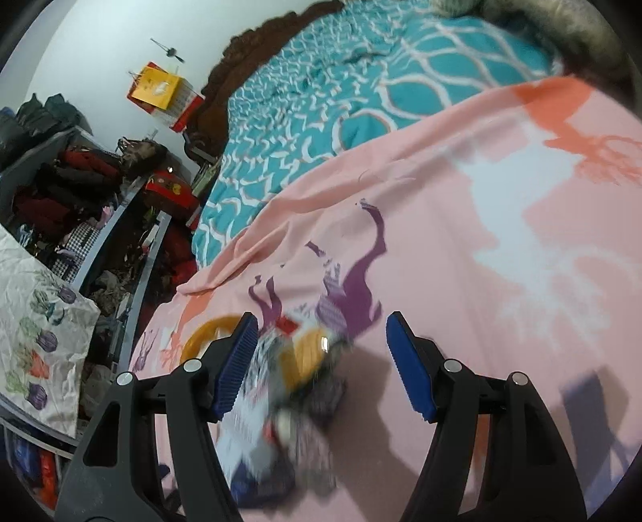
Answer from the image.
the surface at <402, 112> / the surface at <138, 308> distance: 1389 millimetres.
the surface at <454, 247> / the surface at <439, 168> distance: 83 millimetres.
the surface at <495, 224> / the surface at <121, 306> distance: 1513 millimetres.
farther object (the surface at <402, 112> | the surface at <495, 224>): The surface at <402, 112>.
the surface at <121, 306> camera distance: 1003 millimetres.
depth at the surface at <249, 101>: 1348 millimetres.
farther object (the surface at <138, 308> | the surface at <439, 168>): The surface at <138, 308>.
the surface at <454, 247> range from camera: 148 millimetres.
